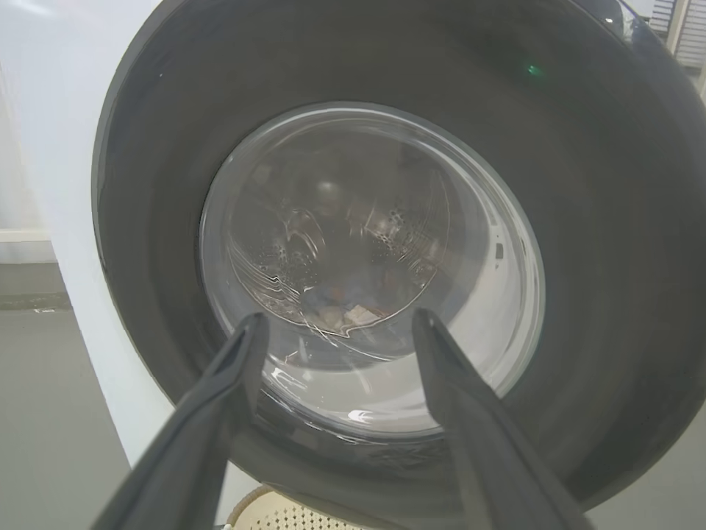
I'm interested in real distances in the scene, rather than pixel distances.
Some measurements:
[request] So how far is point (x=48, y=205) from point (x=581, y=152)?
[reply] 41.3 cm
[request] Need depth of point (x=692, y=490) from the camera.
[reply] 58.2 cm
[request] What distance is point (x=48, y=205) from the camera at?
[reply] 30.9 cm
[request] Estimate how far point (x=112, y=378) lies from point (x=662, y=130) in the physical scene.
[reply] 51.3 cm
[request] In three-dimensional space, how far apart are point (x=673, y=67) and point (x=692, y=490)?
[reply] 76.8 cm
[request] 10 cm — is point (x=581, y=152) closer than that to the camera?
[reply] no
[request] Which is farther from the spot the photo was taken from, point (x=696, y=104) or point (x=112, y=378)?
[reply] point (x=112, y=378)
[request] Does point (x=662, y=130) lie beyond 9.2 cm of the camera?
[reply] yes
